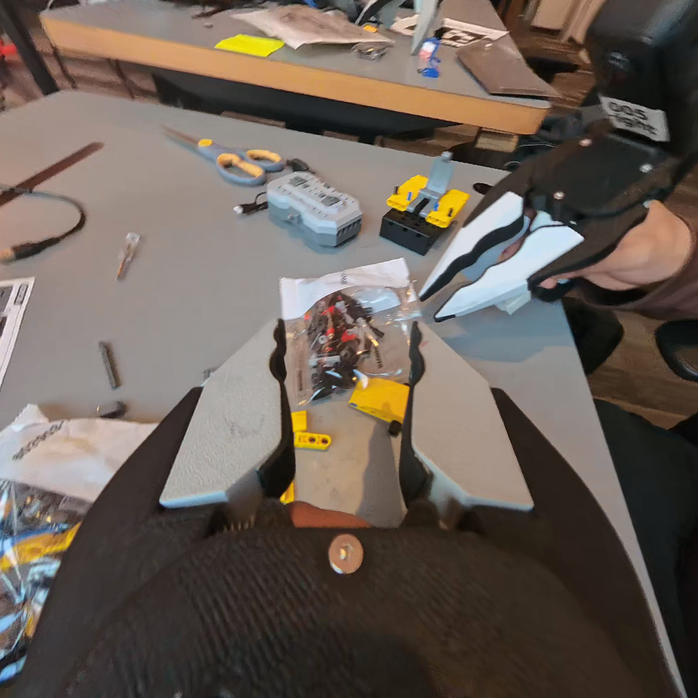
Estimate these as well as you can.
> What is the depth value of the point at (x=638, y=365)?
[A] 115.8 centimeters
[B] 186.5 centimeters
[A] 115.8 centimeters
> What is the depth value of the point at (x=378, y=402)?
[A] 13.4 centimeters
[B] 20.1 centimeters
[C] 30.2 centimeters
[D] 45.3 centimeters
[B] 20.1 centimeters
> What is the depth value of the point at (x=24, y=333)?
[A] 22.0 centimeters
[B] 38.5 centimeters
[A] 22.0 centimeters
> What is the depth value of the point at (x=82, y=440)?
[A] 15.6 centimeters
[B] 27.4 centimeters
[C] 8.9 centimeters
[A] 15.6 centimeters
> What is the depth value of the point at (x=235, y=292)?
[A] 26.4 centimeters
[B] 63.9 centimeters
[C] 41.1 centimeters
[A] 26.4 centimeters
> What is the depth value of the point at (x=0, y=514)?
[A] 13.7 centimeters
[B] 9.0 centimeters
[A] 13.7 centimeters
